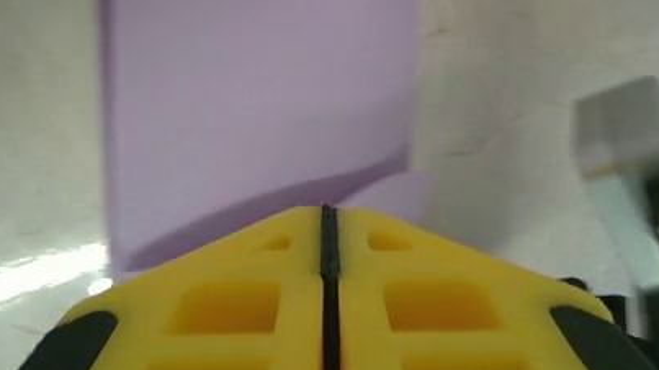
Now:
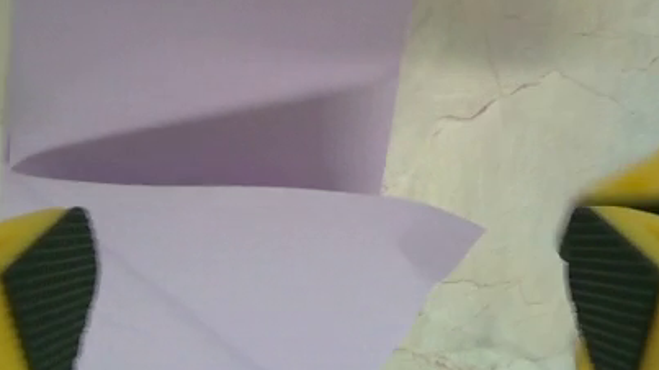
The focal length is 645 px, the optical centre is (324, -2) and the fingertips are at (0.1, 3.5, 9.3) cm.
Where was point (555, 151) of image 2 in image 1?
[548, 170]
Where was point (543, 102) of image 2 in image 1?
[536, 127]
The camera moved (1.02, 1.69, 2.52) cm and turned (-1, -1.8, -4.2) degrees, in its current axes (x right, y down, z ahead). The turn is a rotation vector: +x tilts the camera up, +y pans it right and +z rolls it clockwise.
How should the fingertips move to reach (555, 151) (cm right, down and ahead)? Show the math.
In image 1: (548, 170)
Lens distortion: small
Without the rotation = (548, 170) rotated by (1, 1.8, 4.2) degrees = (557, 177)
Shift in y = 177 - 151 = 26 px
Pixels from centre = 177 - (-2) = 179 px
Depth = (focal length * move down - pixels from centre * move ahead) / shift = (645 * 1.69 - 179 * 2.52) / 26 = (1090.05 - 451.08) / 26 = 638.97 / 26 = 24.6 cm
Right of the camera = (x - centre x) * depth / focal length = (555 - 324) * 24.6 / 645 = 8.8 cm
Down from the camera = (y - centre y) * depth / focal length = (151 - (-2)) * 24.6 / 645 = 5.8 cm
Offset = (right, down, depth) - fingertips = (8.8, 5.8, 24.6) - (0.1, 3.5, 9.3) = (8.7, 2.3, 15.3) cm
Between the fingers? no
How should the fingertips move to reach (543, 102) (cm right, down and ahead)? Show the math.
In image 1: (536, 127)
Lens distortion: small
Without the rotation = (536, 127) rotated by (1, 1.8, 4.2) degrees = (548, 133)
Shift in y = 133 - 102 = 31 px
Pixels from centre = 133 - (-2) = 135 px
Depth = (focal length * move down - pixels from centre * move ahead) / shift = (645 * 1.69 - 135 * 2.52) / 31 = (1090.05 - 340.2) / 31 = 749.85 / 31 = 24.2 cm
Right of the camera = (x - centre x) * depth / focal length = (543 - 324) * 24.2 / 645 = 8.2 cm
Down from the camera = (y - centre y) * depth / focal length = (102 - (-2)) * 24.2 / 645 = 3.9 cm
Offset = (right, down, depth) - fingertips = (8.2, 3.9, 24.2) - (0.1, 3.5, 9.3) = (8.1, 0.4, 14.9) cm
Between the fingers? no
